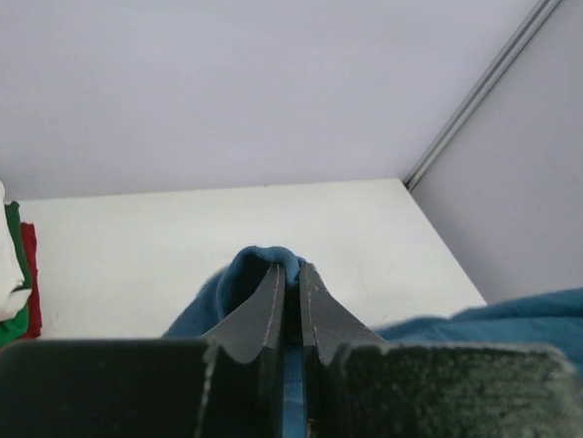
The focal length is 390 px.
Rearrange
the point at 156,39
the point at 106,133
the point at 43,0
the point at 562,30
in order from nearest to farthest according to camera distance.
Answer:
the point at 43,0 → the point at 156,39 → the point at 106,133 → the point at 562,30

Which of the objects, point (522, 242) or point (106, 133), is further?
point (522, 242)

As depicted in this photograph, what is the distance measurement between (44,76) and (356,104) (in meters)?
0.520

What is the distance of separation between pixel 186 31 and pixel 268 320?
537 mm

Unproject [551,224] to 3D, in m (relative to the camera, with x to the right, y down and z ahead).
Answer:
(0.537, 0.012, 0.785)

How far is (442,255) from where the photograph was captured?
911mm

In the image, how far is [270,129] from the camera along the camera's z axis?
0.734 m

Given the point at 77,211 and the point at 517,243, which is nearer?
the point at 77,211

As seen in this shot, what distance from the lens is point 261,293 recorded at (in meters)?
0.108

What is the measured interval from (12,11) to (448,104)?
80.3cm

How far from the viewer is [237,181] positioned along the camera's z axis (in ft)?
2.688

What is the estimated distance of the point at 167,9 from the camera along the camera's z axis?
1.622 ft

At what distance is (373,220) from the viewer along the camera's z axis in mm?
909

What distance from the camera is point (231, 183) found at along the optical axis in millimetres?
815

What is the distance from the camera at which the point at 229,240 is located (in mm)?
735

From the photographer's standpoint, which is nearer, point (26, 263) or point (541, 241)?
point (26, 263)

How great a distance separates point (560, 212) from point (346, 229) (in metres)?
0.436

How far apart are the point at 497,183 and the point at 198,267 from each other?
2.271 ft

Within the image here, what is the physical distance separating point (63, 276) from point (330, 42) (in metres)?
0.560

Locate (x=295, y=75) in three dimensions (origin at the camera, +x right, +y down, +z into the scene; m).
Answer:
(0.005, -0.241, 0.654)

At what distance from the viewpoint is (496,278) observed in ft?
2.967

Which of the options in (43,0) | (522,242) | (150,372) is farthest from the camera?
(522,242)

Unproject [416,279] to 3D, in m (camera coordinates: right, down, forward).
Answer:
(0.268, 0.131, 0.830)
